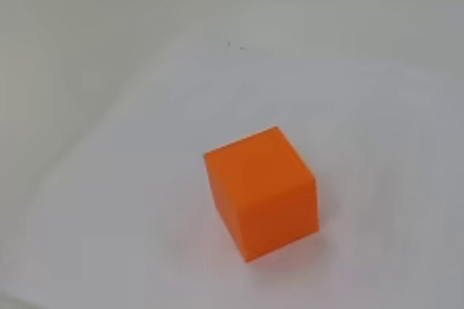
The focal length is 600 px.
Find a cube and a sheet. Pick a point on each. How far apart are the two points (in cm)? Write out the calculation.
Cube: at (262, 193), depth ≈ 26.7 cm
Sheet: at (431, 165), depth ≈ 32.1 cm
Offset across the image ≈ 8.9 cm
Depth offset = 32.1 − 26.7 = 5.4 cm
Straight-line distance = √(offset across the image² + depth offset²) = √(8.9² + 5.4²) = 10.4 cm
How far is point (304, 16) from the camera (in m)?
0.732
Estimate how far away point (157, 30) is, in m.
0.728
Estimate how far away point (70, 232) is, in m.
0.308
